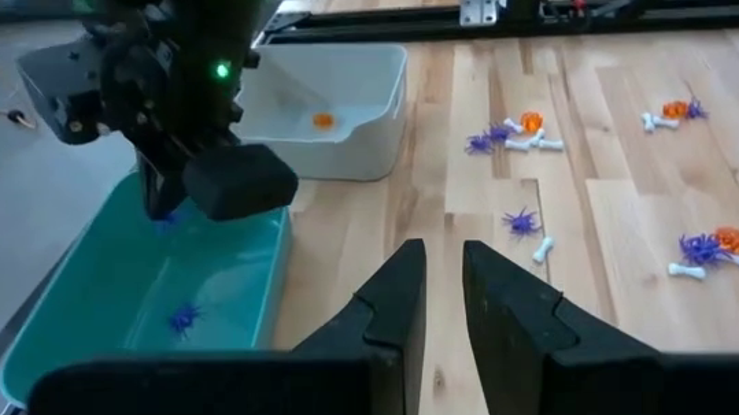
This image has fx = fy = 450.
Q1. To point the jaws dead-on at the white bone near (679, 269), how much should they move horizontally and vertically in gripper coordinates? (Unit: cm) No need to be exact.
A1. 20cm right, then 12cm down

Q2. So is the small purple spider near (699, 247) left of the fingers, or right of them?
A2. right

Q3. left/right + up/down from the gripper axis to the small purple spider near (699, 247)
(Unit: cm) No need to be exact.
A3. 22cm right, then 11cm down

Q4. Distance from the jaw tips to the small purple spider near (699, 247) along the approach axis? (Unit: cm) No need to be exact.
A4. ~22cm

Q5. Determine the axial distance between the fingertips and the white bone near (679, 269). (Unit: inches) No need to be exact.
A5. ~8in

